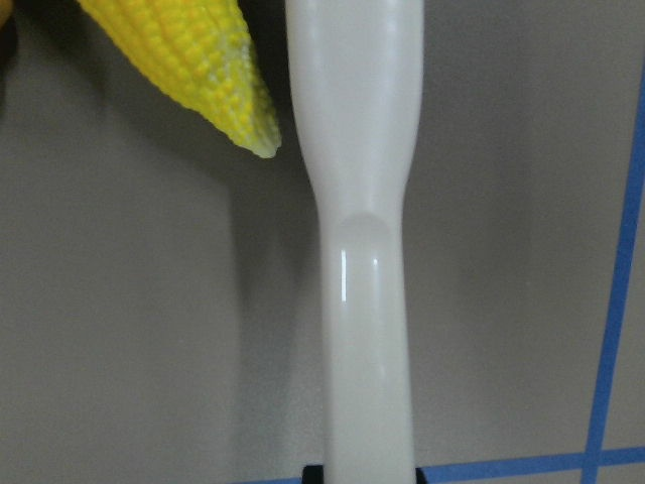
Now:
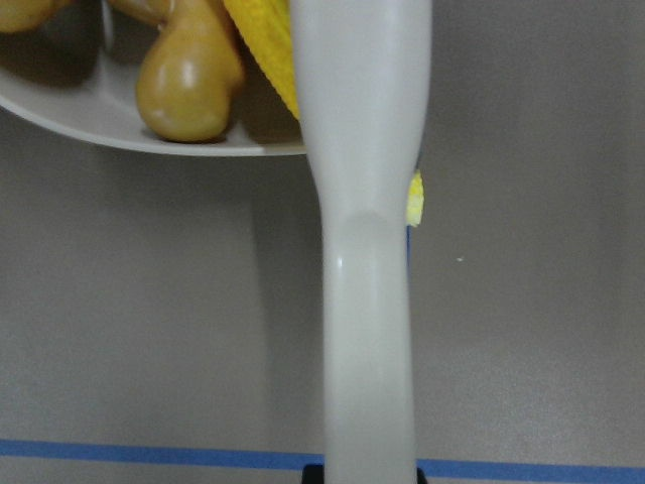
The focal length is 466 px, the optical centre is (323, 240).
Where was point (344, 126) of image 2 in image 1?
moved
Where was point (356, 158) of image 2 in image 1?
moved
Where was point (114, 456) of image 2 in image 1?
out of view
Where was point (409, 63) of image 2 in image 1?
moved
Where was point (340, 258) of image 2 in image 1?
moved
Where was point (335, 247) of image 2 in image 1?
moved
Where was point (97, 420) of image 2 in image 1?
out of view
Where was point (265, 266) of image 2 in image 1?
out of view
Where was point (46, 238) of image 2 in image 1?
out of view
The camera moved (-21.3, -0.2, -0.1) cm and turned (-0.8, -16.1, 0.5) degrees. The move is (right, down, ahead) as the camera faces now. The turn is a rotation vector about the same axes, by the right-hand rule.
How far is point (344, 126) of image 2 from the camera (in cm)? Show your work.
Same point in image 1: it moved, so can't triangulate
Estimated depth ≈ 11.1 cm
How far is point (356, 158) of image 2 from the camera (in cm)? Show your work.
Same point in image 1: it moved, so can't triangulate
Estimated depth ≈ 11.1 cm
